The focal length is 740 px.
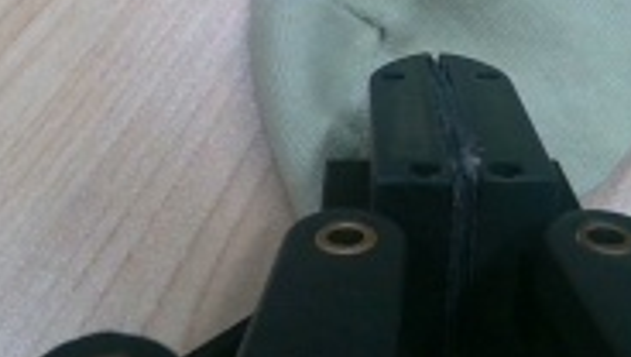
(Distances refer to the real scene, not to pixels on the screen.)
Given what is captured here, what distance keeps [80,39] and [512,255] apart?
0.263 ft

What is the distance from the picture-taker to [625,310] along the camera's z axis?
0.062 m

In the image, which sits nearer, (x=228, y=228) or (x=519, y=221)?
(x=519, y=221)

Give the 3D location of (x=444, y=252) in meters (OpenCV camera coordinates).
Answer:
(0.014, 0.008, 0.078)

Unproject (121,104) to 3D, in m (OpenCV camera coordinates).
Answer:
(-0.030, -0.012, 0.117)

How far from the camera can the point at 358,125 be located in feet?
0.327

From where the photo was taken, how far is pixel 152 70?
120 mm

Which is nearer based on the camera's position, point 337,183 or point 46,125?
point 337,183

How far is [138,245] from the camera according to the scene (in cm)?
10.9

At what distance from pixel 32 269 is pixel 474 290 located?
0.208ft

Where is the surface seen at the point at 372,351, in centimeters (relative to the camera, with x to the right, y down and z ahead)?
(0.5, 1.3, 5.9)

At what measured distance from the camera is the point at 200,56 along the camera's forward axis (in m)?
0.120

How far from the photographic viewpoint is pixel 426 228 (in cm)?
7.8

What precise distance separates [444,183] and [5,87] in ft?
0.252

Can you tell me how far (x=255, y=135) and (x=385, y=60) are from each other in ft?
0.073

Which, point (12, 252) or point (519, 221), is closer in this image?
point (519, 221)

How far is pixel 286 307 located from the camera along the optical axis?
0.065 m

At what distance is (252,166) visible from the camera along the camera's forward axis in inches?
4.40

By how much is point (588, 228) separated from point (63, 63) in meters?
0.086

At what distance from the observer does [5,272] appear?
10.8 centimetres

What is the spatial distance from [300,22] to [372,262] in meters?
0.047
